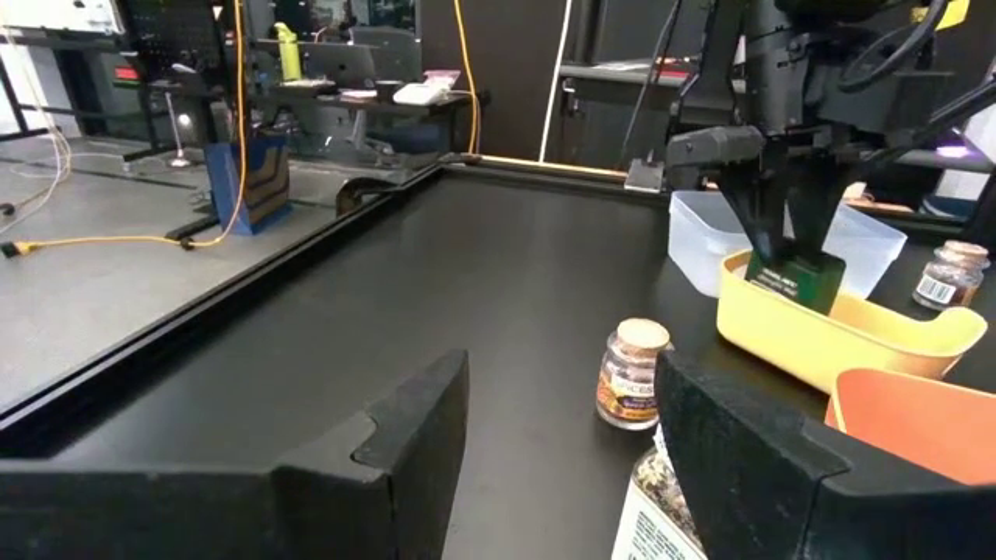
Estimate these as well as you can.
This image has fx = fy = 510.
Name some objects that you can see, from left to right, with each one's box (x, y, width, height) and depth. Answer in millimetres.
green bottle: [274, 22, 28, 60]; 2392 mm
computer monitor: [300, 44, 78, 45]; 2367 mm
computer monitor: [350, 26, 72, 56]; 2486 mm
spice bottle with label: [596, 319, 76, 112]; 296 mm
spice bottle with label: [612, 426, 95, 134]; 173 mm
yellow plastic bin: [717, 250, 271, 144]; 315 mm
orange plastic bin: [825, 369, 171, 116]; 271 mm
spice bottle with label: [912, 241, 78, 70]; 457 mm

